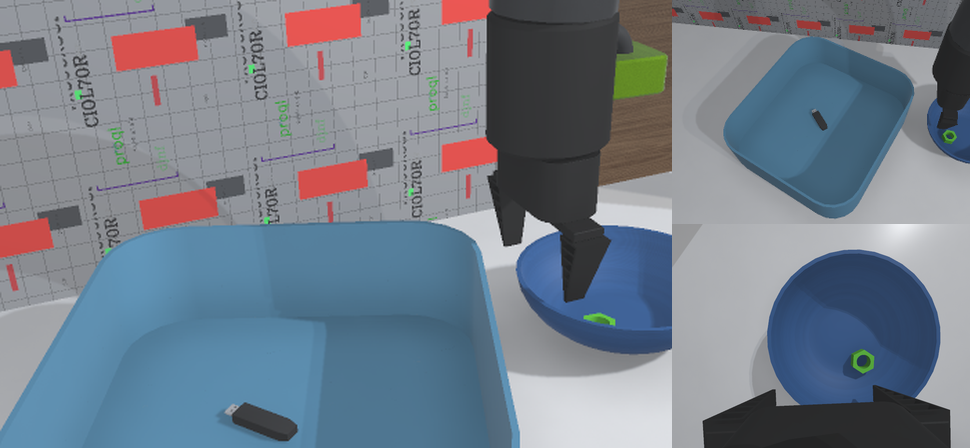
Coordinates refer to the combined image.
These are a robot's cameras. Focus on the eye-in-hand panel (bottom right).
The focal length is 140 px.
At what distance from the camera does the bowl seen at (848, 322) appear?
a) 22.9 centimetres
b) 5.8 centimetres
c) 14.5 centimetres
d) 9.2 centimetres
c)
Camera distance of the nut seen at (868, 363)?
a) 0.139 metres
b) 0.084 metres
a)
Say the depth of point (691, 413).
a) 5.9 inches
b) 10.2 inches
a)
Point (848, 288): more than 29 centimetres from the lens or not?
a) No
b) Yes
a)
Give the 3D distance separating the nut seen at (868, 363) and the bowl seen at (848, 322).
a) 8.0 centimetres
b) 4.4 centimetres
b)
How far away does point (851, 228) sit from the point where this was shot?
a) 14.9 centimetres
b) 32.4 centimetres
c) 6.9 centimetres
a)
